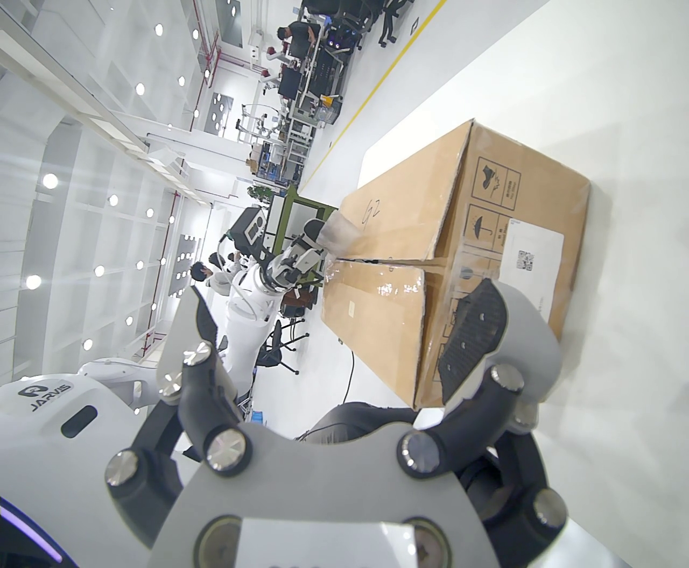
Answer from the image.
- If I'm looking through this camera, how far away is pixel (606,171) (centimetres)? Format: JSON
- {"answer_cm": 22.8}
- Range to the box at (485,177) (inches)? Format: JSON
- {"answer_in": 7.8}
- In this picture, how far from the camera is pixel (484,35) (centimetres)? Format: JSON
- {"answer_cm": 138.8}
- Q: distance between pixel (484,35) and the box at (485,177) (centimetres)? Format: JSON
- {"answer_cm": 196.1}
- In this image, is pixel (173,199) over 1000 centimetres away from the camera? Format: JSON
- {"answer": false}
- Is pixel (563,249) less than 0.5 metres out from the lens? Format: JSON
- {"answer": true}
